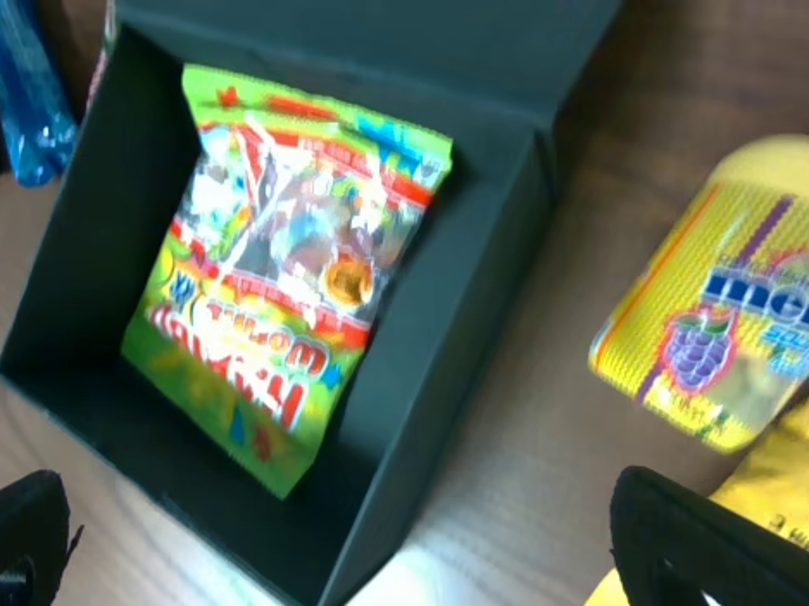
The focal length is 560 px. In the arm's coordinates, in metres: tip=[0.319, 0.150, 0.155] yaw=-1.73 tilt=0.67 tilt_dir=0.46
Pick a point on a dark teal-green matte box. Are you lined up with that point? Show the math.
Dark teal-green matte box: at (464, 69)
Where the gripper would land, going straight down: (493, 425)
Error right in the image ≈ 0.007 m (measured in the arm's xy plane; from this camera angle, the point appears left of the landing spot)
Error up in the image ≈ 0.123 m
Image right, in the arm's axes = (cos(yaw), sin(yaw)) = (cos(-1.73), sin(-1.73)) = (-0.159, -0.987)
Image up, in the arm's axes = (-sin(yaw), cos(yaw)) = (0.987, -0.159)
Move = error right * image right + error up * image up = 0.007 * (-0.159, -0.987) + 0.123 * (0.987, -0.159) = (0.120, -0.026) m
New position = tip + move = (0.319, 0.150) + (0.120, -0.026) = (0.439, 0.124) m
Length of the move = sqrt(0.120^2 + (-0.026)^2) = 0.123 m
Lined up (within 0.02 m)? 0.123 >= 0.02, so no
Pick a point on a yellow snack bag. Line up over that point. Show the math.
Yellow snack bag: at (759, 282)
Where the gripper would land, going straight down: (493, 425)
Error right in the image ≈ 0.087 m
Error up in the image ≈ 0.050 m
Image right, in the arm's axes = (cos(yaw), sin(yaw)) = (cos(-1.73), sin(-1.73)) = (-0.159, -0.987)
Image up, in the arm's axes = (-sin(yaw), cos(yaw)) = (0.987, -0.159)
Move = error right * image right + error up * image up = 0.087 * (-0.159, -0.987) + 0.050 * (0.987, -0.159) = (0.036, -0.094) m
New position = tip + move = (0.319, 0.150) + (0.036, -0.094) = (0.355, 0.056) m
Length of the move = sqrt(0.036^2 + (-0.094)^2) = 0.101 m
Lined up to begin with (within 0.02 m)? 0.101 >= 0.02, so no
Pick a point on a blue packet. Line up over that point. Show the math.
Blue packet: at (35, 113)
Where the gripper would land, going straight down: (493, 425)
Error right in the image ≈ -0.267 m
Error up in the image ≈ 0.179 m
Image right, in the arm's axes = (cos(yaw), sin(yaw)) = (cos(-1.73), sin(-1.73)) = (-0.159, -0.987)
Image up, in the arm's axes = (-sin(yaw), cos(yaw)) = (0.987, -0.159)
Move = error right * image right + error up * image up = -0.267 * (-0.159, -0.987) + 0.179 * (0.987, -0.159) = (0.219, 0.235) m
New position = tip + move = (0.319, 0.150) + (0.219, 0.235) = (0.538, 0.385) m
Length of the move = sqrt(0.219^2 + 0.235^2) = 0.321 m
Lined up to begin with (within 0.02 m)? 0.321 >= 0.02, so no
